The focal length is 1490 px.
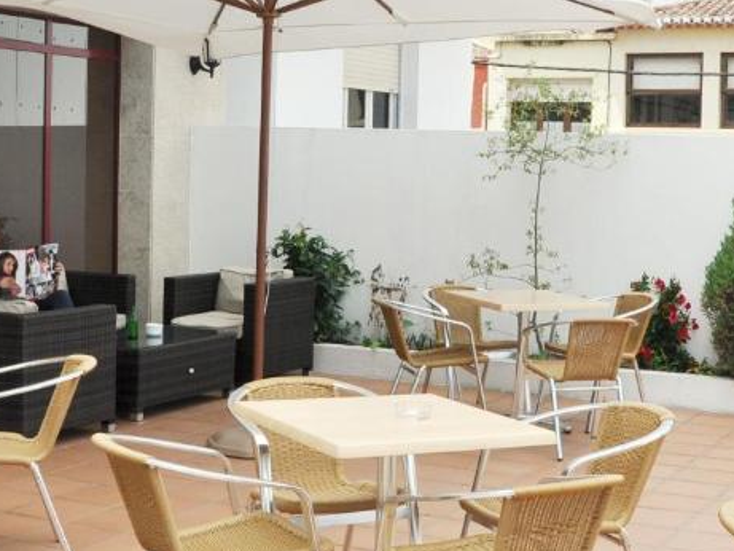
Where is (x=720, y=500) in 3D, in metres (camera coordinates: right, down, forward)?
(1.82, 1.16, 7.63)

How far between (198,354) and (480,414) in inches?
190

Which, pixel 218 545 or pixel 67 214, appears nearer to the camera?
pixel 218 545

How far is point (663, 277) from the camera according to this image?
35.9ft

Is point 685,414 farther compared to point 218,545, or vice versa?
point 685,414

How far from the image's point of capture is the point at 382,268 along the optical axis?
39.6ft

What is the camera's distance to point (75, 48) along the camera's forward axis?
1173 cm

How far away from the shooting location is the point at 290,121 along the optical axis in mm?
14781

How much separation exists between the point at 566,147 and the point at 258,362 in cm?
403

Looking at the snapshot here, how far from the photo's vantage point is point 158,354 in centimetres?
939

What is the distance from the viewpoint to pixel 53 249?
370 inches

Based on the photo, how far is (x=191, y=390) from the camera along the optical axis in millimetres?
9808

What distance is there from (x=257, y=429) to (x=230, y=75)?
8.47m

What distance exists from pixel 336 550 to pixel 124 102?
23.2 ft

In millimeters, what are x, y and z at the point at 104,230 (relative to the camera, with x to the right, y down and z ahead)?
(-2157, -374, 12291)

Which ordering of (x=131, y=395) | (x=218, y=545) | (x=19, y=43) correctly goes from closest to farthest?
(x=218, y=545)
(x=131, y=395)
(x=19, y=43)

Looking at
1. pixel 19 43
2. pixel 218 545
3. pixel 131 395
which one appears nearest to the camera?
pixel 218 545

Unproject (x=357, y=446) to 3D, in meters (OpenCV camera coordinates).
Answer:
(-0.03, 0.52, 4.53)

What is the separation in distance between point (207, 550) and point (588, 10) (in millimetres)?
4406

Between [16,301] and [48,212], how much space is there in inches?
120

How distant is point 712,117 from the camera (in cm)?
2984

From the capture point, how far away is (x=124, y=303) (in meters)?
10.3
